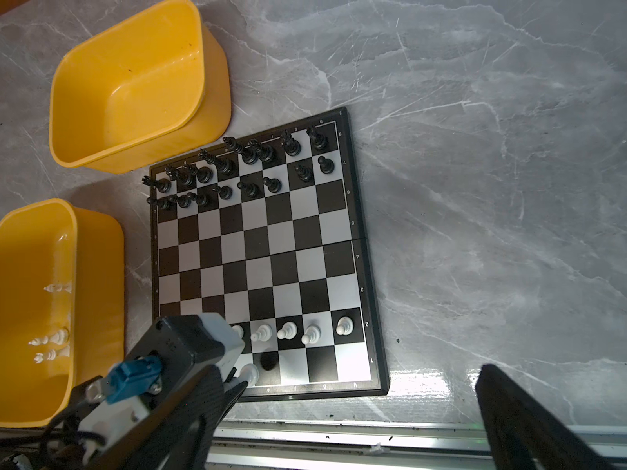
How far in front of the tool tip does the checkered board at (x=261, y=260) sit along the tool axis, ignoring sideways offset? 19.2 centimeters
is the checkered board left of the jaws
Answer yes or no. yes
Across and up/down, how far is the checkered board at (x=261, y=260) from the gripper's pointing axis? left 9.5 centimeters, then down 7.9 centimeters
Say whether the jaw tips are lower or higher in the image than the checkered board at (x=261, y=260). lower
